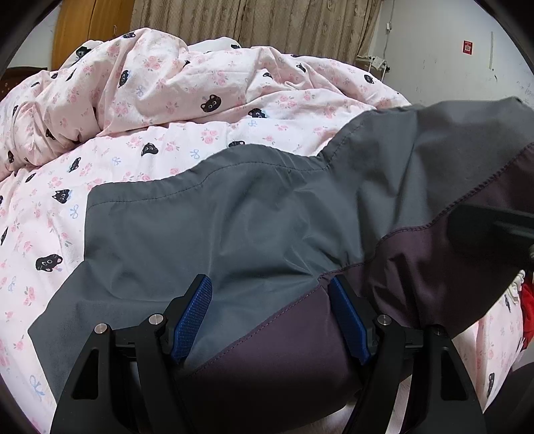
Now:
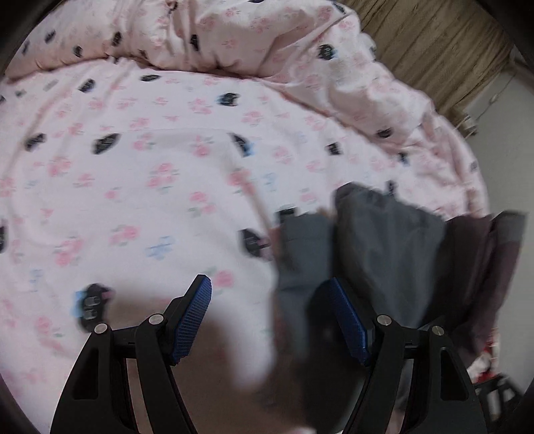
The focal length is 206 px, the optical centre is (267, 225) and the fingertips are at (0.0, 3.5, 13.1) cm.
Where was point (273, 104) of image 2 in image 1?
[99, 148]
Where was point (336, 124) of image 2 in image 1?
[154, 129]
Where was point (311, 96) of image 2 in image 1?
[126, 121]
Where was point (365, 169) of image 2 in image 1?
[192, 148]
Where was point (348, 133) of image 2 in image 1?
[169, 129]
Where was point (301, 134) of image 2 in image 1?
[116, 158]
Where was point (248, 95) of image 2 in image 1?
[86, 153]
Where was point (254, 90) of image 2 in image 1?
[90, 146]
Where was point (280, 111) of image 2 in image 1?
[103, 150]
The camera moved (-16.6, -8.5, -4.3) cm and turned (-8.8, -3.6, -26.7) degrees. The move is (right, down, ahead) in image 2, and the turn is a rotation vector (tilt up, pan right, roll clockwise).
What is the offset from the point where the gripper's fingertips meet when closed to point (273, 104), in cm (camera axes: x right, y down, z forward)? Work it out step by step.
Match in image 1: (99, 148)
Lens distortion: too large to triangulate
Depth by eye ~ 25.3 cm
Right of the camera ~ 0.9 cm
Down from the camera ~ -17.1 cm
From the fingertips = (right, down, depth) - fingertips = (0.9, -17.1, 25.3) - (0.0, 3.5, 13.1) = (0.9, -20.6, 12.2) cm
If I closed now, would that point be between the fingertips? no
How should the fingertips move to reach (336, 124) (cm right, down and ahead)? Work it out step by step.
Match in image 1: (154, 129)
Lens distortion: too large to triangulate
Depth by eye ~ 27.2 cm
Right of the camera ~ 10.4 cm
Down from the camera ~ -15.3 cm
From the fingertips = (right, down, depth) - fingertips = (10.4, -15.3, 27.2) - (0.0, 3.5, 13.1) = (10.4, -18.8, 14.1) cm
If I closed now, would that point be between the fingertips? no
